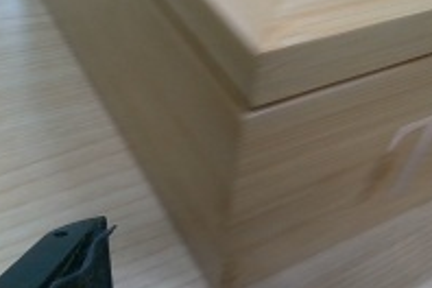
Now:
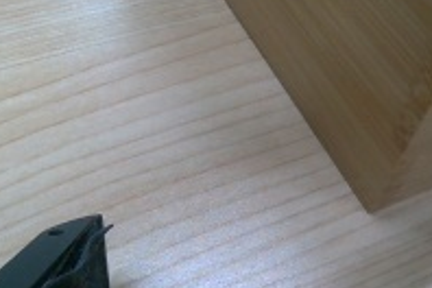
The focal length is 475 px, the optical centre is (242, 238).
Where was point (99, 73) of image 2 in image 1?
out of view
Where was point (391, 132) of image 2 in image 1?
[206, 238]
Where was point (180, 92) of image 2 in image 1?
[61, 199]
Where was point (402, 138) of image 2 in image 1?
[212, 243]
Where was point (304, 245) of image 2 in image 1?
out of view
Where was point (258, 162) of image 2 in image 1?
[121, 256]
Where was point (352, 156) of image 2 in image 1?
[191, 251]
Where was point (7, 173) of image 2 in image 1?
out of view
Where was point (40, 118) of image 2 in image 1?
out of view
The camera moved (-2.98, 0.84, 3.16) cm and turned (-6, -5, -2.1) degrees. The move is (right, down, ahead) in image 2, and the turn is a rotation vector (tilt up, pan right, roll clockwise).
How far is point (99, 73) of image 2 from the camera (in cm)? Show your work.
Match in image 1: out of view, so can't triangulate
Depth by eye ≈ 13.7 cm
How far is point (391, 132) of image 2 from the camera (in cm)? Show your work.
Match in image 1: (206, 238)
Lens distortion: small
Corrected for the turn = (206, 238) rotated by (6, 5, 2.1) degrees = (248, 188)
Shift in x = 248 − 391 = -143 px
Pixels from centre = 248 − 242 = 6 px
Depth = (focal length × move right − pixels from centre × move ahead) ÷ shift = (475 × (-2.98) − 6 × 3.16) ÷ (-143) = (-1415.5 − 18.96) ÷ (-143) = -1434.46 ÷ (-143) = 10.0 cm
